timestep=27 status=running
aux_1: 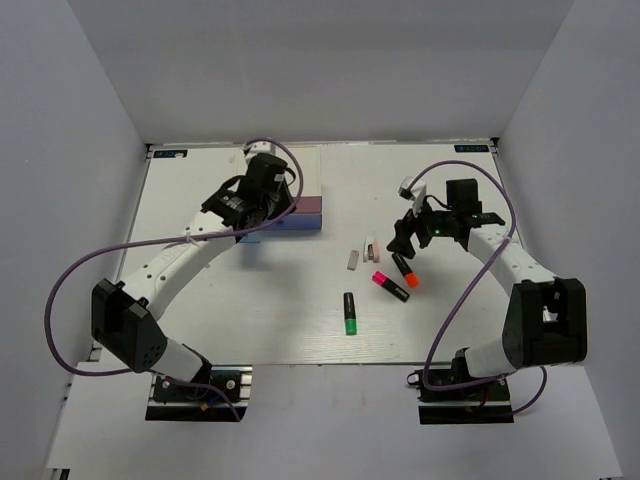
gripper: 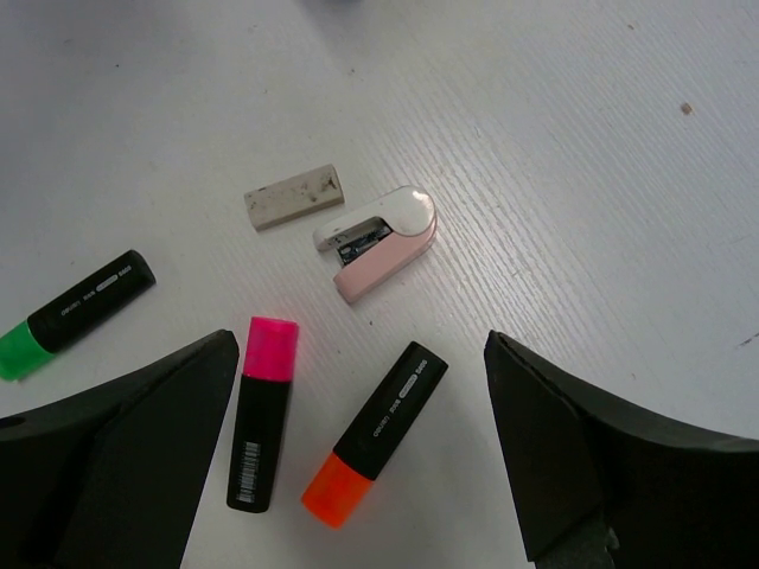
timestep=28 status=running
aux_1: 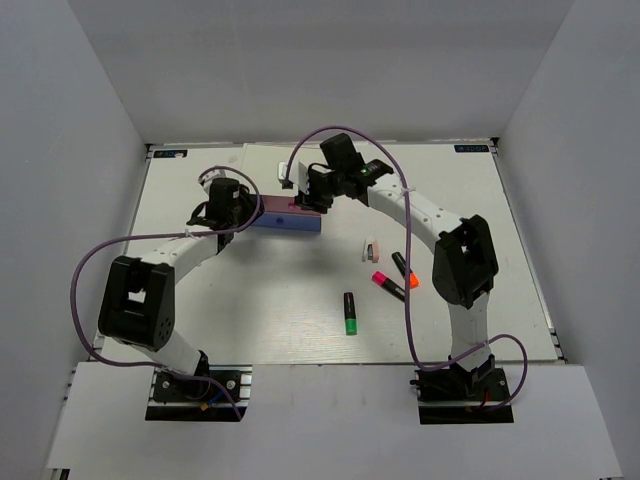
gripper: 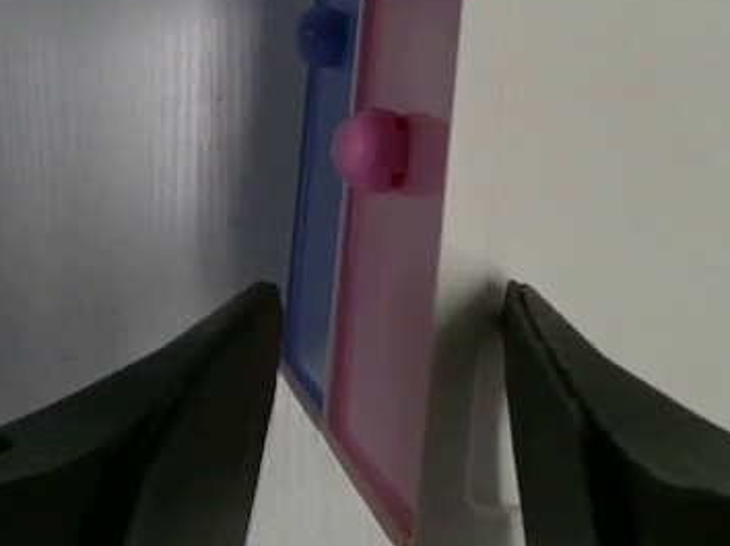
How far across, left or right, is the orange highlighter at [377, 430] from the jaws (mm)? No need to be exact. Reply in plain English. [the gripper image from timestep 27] Something like 5 mm to the right.
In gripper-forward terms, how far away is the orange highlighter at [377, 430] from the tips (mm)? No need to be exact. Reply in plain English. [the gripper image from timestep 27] About 15 mm along the axis.
